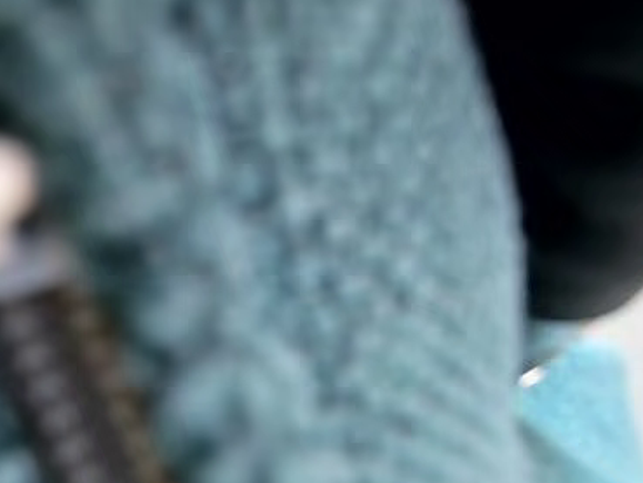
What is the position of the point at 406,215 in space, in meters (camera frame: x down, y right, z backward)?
(-0.003, 0.010, -0.063)

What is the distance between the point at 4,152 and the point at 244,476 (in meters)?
0.03

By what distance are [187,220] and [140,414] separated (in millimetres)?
13

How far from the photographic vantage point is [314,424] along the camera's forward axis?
45mm

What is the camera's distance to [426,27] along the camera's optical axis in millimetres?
67

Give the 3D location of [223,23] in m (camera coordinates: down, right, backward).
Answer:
(-0.018, -0.008, -0.048)

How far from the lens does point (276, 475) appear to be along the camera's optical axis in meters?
0.03

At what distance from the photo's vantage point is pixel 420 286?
0.06 m

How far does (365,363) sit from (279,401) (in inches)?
0.61

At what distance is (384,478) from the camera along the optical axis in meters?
0.05

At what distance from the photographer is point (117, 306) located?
0.112 feet

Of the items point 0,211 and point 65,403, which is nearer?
point 65,403

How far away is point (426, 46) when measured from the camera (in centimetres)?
6.7

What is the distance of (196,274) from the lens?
37mm

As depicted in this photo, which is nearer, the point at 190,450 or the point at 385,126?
the point at 190,450

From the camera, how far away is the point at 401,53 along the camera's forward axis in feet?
0.20

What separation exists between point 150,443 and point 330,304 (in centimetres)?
2.3

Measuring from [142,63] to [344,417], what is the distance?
34 millimetres

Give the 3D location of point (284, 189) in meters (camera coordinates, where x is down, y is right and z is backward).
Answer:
(-0.005, -0.003, -0.050)

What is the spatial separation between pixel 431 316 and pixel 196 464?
4.0 centimetres
